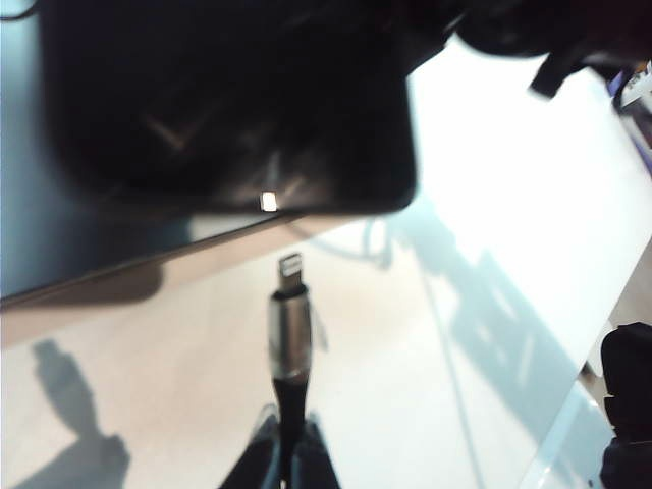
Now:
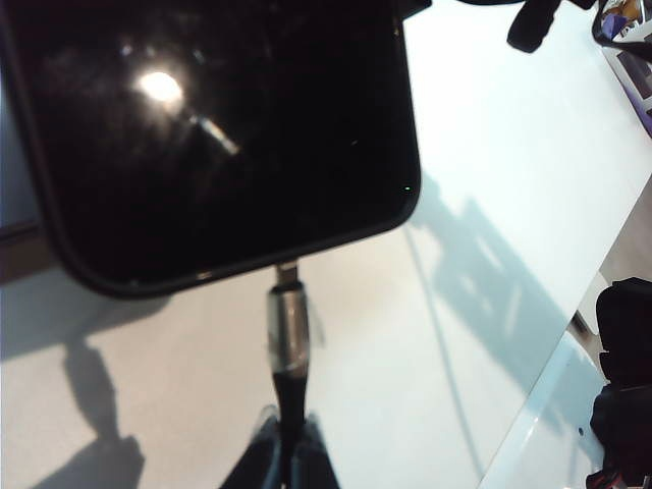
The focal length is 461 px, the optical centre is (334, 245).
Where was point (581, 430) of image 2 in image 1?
[590, 482]
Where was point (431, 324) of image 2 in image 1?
[449, 372]
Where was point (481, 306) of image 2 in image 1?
[495, 355]
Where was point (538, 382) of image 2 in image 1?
[549, 432]
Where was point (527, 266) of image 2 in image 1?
[539, 315]
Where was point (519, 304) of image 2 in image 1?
[531, 353]
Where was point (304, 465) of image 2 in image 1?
on the gripper
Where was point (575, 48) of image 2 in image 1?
[584, 100]
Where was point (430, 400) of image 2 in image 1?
[447, 449]
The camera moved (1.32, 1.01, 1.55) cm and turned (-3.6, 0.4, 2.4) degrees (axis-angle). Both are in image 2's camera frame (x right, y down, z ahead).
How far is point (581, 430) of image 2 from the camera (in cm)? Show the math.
Same point in image 1: (590, 482)
Lens distortion: small
Corrected for the turn = (590, 482) rotated by (3.6, -0.4, -2.4) degrees = (587, 435)
Shift in x = 587 - 581 = 6 px, too small to triangulate
Depth ≈ 31.7 cm
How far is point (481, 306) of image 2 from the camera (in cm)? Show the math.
Same point in image 1: (495, 355)
Lens distortion: small
Corrected for the turn = (495, 355) rotated by (3.6, -0.4, -2.4) degrees = (493, 318)
Shift in x = 493 - 481 = 12 px
Pixels from centre = 493 - 334 = 159 px
Depth = (focal length * move right - pixels from centre * move ahead) / shift = (461 * 1.32 - 159 * 1.55) / 12 = (608.52 - 246.45) / 12 = 362.07 / 12 = 30.2 cm
